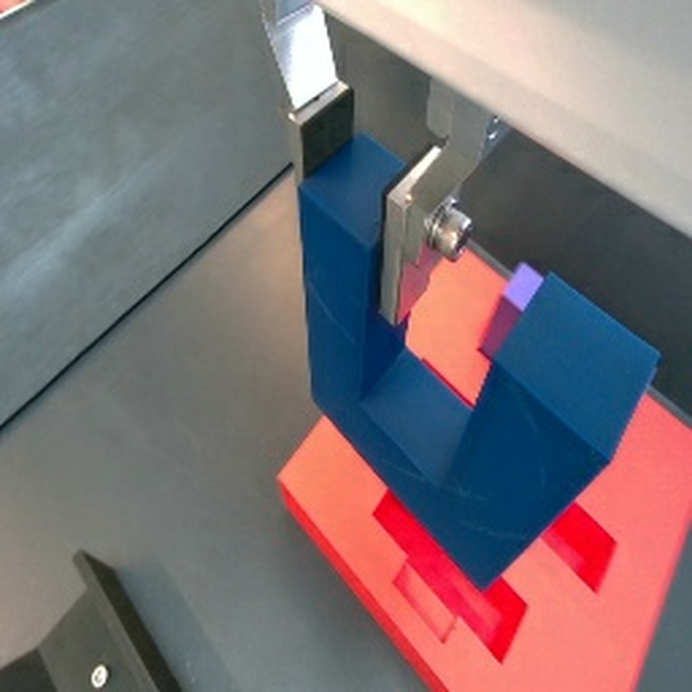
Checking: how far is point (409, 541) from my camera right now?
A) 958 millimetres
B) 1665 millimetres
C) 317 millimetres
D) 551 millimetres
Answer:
C
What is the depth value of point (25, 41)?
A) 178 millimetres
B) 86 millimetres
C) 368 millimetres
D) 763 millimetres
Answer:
C
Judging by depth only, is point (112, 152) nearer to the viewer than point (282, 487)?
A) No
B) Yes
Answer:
A
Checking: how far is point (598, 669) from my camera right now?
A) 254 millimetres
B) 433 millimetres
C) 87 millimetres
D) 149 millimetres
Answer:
A
